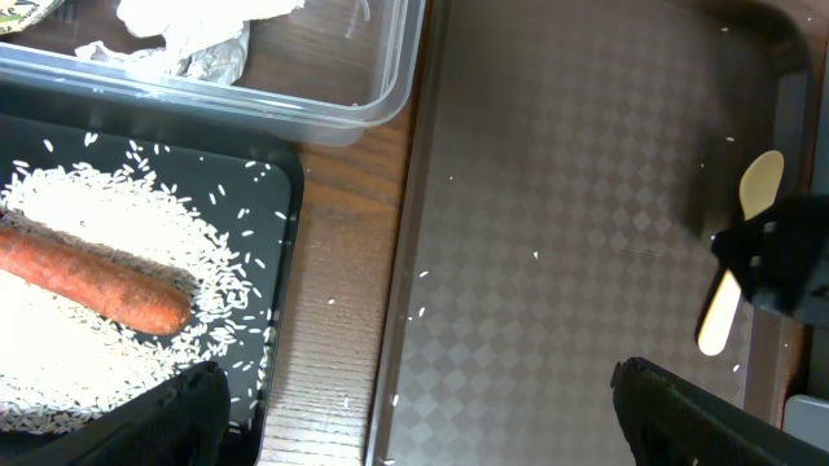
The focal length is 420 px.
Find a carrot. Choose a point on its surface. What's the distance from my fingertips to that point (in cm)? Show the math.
Where the fingertips would meet: at (413, 382), depth ≈ 9.5 cm
Carrot: at (127, 297), depth ≈ 21.1 cm
Forward = object depth − fingertip depth = 21.1 − 9.5 = 11.6 cm
Right of the fingertips ≈ -14.6 cm
Down from the fingertips ≈ -0.2 cm
Total distance = √(forward² + right² + down²) = √(11.6² + (-14.6)² + (-0.2)²) = 18.6 cm
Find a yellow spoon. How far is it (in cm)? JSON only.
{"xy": [764, 174], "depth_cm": 31.4}
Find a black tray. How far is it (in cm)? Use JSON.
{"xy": [53, 115], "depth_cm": 22.5}
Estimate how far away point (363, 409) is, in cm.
26.4
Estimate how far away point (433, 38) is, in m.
0.274
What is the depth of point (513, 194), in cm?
28.4
